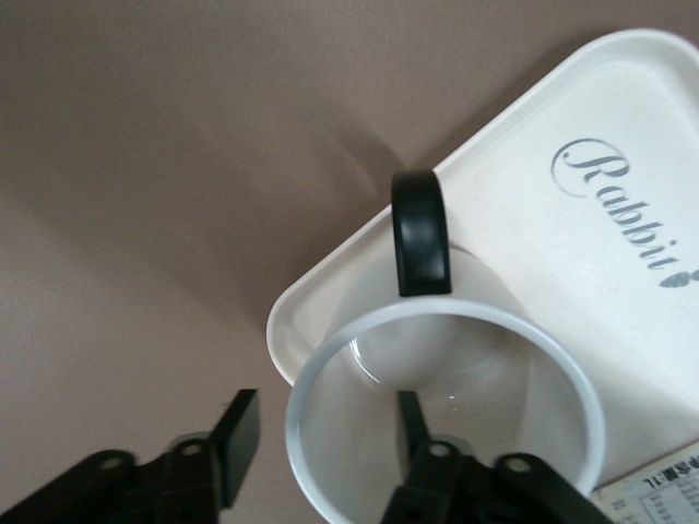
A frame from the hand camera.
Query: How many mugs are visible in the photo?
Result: One mug
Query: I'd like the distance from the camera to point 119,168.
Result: Around 20.7 cm.
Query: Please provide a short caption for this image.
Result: A white mug with a black handle sits by a white tray as a black gripper reaches toward it.
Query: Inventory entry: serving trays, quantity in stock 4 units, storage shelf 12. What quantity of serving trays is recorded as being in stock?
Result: 4 units
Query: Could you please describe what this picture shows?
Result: The picture shows a white mug with a black handle, a white tray bearing decorative lettering, and the black jaws of a gripper, all above a plain brownish surface, with part of a printed label at the lower right.
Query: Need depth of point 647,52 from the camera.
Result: Around 16.3 cm.
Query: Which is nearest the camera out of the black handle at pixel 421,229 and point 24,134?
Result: The black handle at pixel 421,229.
